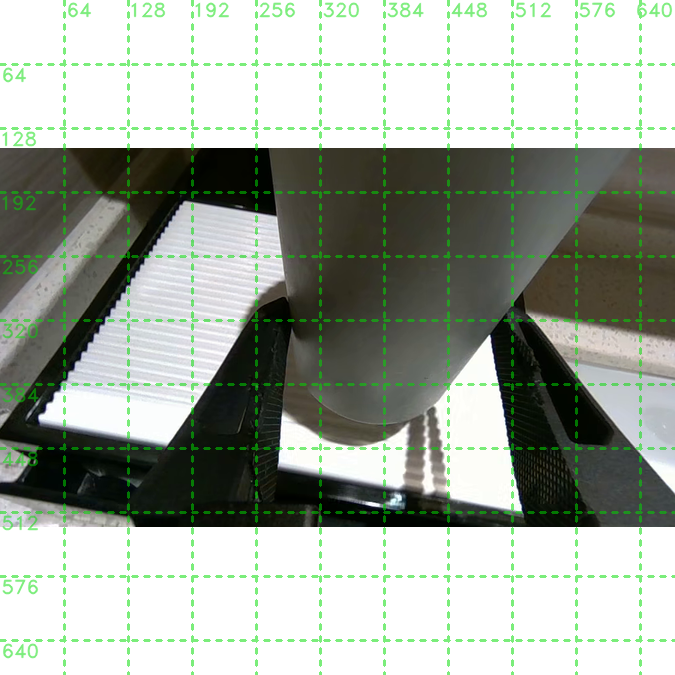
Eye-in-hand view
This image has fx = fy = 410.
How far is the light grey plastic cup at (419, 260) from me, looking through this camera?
It's about 6.8 cm away.

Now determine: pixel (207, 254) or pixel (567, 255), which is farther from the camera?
Pixel (567, 255) is farther.

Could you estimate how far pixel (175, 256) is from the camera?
About 21.8 cm from the camera.

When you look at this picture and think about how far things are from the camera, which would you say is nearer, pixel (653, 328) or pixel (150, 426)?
It looks like pixel (150, 426) is nearer.

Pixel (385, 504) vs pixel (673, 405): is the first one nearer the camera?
Yes

